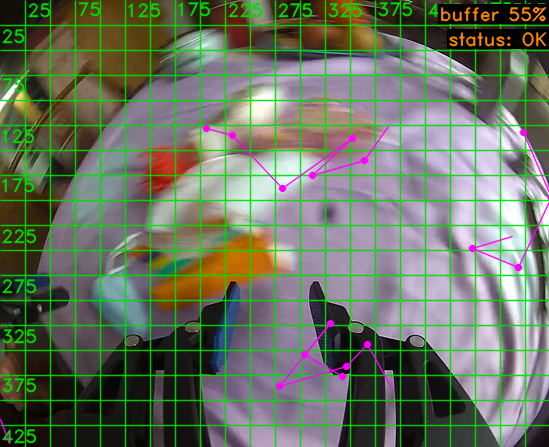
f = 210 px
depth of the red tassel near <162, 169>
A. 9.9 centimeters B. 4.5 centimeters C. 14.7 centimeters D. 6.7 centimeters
C.
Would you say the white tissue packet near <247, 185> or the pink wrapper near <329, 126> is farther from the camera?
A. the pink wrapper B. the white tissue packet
A.
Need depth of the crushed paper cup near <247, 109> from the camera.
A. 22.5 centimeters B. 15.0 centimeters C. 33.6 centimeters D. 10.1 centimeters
B.
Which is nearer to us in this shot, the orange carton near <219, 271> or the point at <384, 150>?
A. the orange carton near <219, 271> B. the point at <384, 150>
A.
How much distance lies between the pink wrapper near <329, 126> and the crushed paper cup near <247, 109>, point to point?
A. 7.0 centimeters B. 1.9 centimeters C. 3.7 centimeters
A.
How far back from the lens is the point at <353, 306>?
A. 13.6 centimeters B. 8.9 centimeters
A.
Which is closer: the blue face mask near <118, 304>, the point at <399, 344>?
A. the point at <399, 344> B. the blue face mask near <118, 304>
A.
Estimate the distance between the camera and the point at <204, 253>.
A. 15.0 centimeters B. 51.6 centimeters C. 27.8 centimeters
A.
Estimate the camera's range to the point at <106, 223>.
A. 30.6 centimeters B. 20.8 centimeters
B.
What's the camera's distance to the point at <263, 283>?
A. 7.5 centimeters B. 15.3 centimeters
B.
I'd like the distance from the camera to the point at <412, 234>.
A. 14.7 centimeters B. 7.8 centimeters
A.
